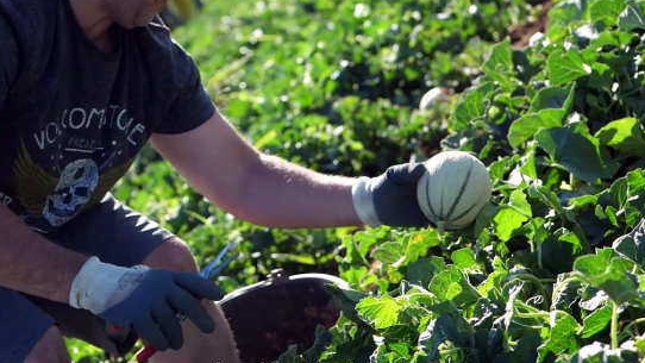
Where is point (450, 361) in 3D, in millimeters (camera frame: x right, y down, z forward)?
(286, 402, 2067)

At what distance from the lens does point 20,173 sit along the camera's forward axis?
282 cm

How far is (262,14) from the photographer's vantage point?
8081 mm

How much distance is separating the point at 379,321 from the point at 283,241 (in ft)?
5.90

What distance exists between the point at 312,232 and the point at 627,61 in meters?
1.51

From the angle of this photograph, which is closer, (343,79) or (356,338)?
(356,338)

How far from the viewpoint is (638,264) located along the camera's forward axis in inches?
85.2

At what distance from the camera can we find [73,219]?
127 inches

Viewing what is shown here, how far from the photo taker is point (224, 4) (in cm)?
1106

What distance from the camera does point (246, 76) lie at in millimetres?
6529

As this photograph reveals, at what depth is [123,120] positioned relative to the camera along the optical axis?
9.98ft

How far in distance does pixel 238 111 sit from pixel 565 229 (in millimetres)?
3267

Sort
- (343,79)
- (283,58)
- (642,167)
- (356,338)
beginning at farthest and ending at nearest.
(283,58)
(343,79)
(642,167)
(356,338)

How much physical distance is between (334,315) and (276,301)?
0.80 ft

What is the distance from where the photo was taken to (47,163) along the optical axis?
2.87 meters

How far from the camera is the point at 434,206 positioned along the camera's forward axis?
2804 mm

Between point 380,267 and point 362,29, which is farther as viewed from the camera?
point 362,29

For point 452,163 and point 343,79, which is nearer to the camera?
point 452,163

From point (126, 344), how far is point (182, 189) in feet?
5.97

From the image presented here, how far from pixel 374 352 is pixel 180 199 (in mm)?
2665

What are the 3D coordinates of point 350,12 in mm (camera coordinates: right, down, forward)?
(185, -1117, 6070)

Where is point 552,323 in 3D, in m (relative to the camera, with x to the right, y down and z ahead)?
(0.54, 0.33, 2.17)

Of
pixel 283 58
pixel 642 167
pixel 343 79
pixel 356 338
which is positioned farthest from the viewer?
pixel 283 58
